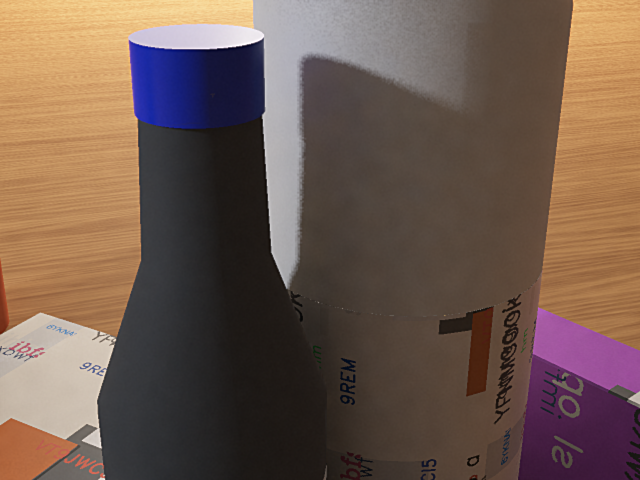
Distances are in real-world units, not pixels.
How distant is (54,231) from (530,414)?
0.450 m

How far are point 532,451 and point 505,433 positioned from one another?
0.094m

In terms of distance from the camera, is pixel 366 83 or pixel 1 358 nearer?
pixel 366 83

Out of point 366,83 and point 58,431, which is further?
point 58,431

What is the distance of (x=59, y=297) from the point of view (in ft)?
1.923

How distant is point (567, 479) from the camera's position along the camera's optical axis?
34.5cm

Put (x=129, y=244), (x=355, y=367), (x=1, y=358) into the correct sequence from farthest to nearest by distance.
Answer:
1. (x=129, y=244)
2. (x=1, y=358)
3. (x=355, y=367)

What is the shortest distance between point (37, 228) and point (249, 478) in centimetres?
52.7

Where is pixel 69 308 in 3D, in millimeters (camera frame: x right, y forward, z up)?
(-161, 572, -44)

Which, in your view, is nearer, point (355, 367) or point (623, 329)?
point (355, 367)

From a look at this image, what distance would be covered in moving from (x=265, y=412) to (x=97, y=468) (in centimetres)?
21.5

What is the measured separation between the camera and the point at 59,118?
983mm

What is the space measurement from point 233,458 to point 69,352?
306mm

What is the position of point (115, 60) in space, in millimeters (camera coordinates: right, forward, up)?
(-290, 1262, 254)

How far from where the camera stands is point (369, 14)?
0.688ft

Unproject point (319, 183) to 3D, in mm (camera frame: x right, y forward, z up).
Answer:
(0, 232, 15)

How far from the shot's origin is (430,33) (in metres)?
0.209

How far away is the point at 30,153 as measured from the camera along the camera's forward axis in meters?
0.867

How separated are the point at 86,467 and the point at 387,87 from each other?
260 millimetres

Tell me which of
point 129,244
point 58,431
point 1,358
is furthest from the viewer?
point 129,244

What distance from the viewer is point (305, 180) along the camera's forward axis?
0.770ft

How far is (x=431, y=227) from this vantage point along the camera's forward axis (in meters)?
0.228

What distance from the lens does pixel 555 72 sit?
23.1 cm
